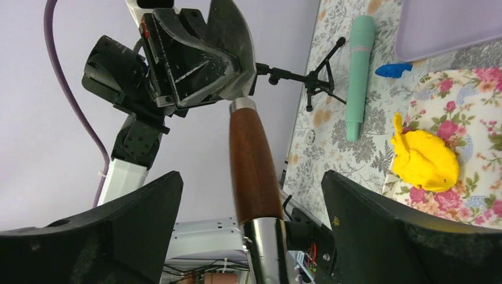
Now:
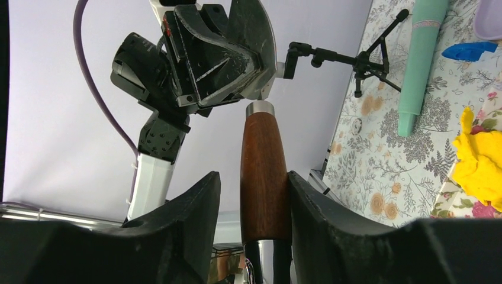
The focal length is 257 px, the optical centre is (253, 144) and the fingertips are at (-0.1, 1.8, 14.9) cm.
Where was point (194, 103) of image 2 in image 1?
[173, 104]
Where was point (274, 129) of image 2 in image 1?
[258, 123]
